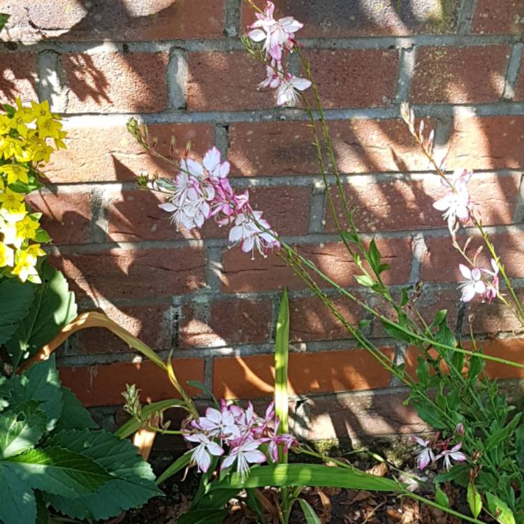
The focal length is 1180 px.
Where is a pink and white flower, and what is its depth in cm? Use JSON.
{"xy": [203, 450], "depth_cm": 116.3}
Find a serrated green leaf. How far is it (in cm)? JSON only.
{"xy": [59, 471], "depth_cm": 112.3}
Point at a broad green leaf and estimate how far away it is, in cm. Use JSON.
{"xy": [307, 478], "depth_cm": 121.5}
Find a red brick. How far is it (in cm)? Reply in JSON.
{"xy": [302, 152], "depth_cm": 129.3}
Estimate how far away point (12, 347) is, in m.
1.297
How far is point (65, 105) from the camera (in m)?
1.223
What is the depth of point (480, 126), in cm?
131.0
